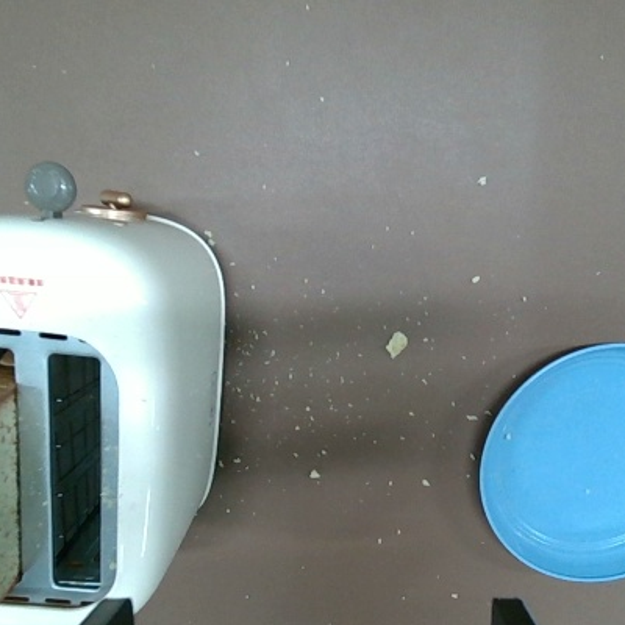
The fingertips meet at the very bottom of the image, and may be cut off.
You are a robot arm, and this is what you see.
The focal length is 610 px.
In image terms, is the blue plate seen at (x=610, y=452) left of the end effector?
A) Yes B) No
B
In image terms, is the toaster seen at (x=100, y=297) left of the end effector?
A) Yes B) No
A
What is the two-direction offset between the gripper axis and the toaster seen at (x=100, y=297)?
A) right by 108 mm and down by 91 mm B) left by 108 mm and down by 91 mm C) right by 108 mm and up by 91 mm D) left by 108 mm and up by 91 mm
D
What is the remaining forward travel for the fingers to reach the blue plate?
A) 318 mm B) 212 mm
A
